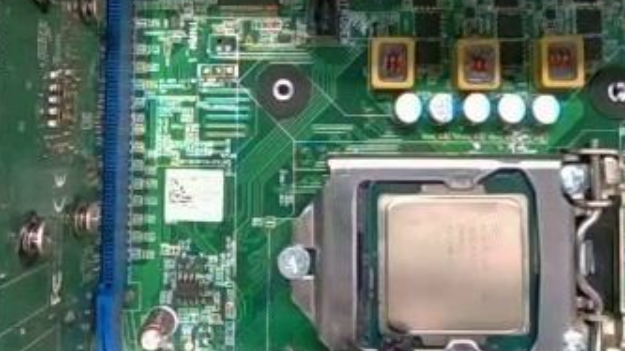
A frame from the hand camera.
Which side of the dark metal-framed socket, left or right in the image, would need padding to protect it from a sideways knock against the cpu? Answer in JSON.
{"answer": "left"}
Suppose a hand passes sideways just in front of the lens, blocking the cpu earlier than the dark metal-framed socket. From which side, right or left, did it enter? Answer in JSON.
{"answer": "left"}
